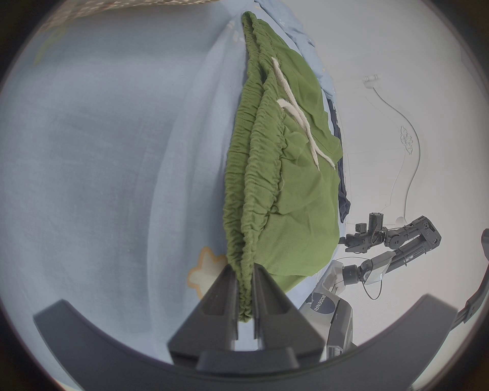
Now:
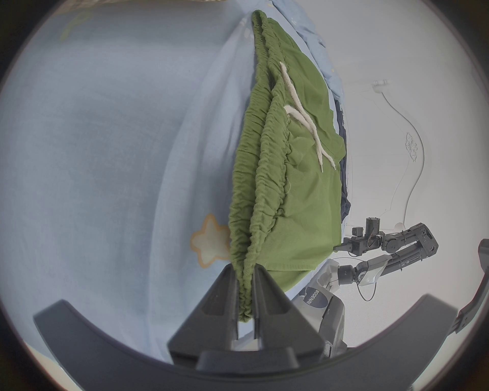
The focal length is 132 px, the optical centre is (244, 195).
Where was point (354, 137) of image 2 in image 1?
[348, 135]
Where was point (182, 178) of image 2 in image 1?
[171, 214]
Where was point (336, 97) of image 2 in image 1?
[329, 96]
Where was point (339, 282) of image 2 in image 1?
[345, 283]
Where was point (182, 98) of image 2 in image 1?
[162, 118]
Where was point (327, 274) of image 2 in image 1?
[332, 276]
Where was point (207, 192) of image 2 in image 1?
[201, 223]
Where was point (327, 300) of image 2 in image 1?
[334, 305]
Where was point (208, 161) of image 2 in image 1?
[199, 189]
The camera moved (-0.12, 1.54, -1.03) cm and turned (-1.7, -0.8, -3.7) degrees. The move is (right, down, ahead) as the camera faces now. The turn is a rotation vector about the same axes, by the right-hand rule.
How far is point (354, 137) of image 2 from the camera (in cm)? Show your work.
In image 1: (348, 135)
Lens distortion: too large to triangulate
Estimated depth ≈ 82.8 cm
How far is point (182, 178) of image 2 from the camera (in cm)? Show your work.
In image 1: (171, 214)
Lens distortion: too large to triangulate
Estimated depth ≈ 7.4 cm
